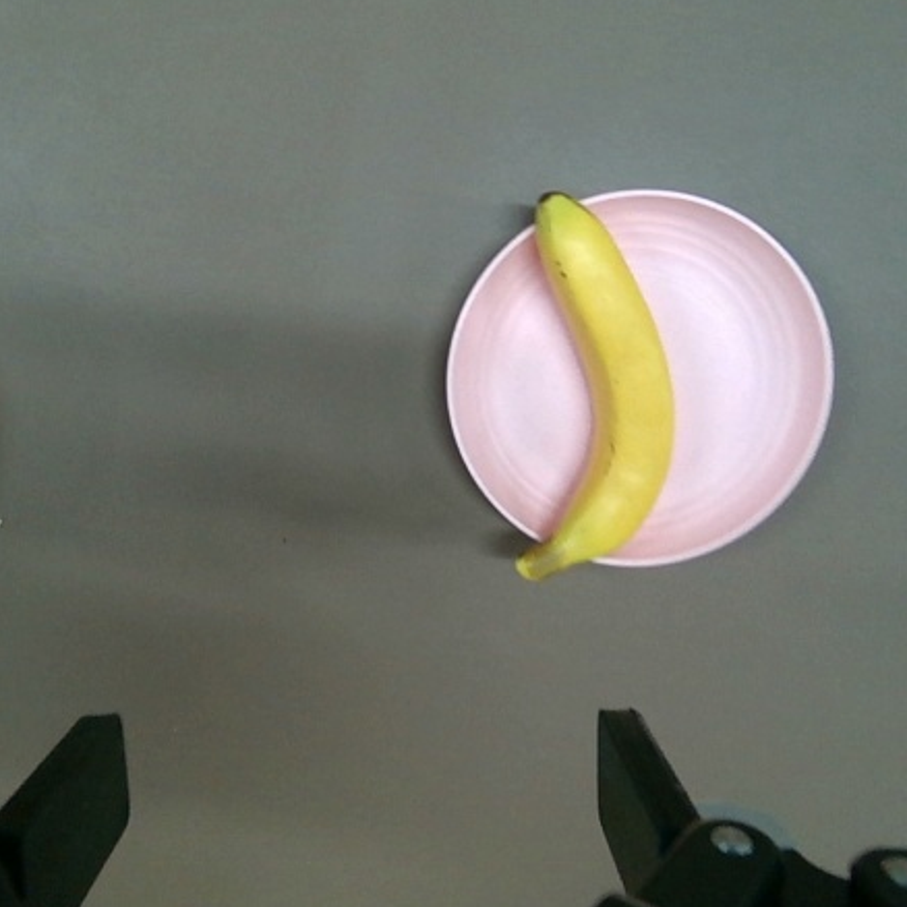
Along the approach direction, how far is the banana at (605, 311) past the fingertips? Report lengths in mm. I'd say 227 millimetres.
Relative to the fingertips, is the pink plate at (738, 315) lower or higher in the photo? In the photo, the pink plate at (738, 315) appears higher than the fingertips.
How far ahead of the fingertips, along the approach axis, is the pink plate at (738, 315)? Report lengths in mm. Approximately 259 millimetres.
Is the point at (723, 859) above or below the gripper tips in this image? The point at (723, 859) appears below the gripper tips in the image.
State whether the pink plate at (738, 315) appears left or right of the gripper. Should be right.
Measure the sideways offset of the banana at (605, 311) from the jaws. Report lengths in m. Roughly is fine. My estimate is 0.10 metres right.
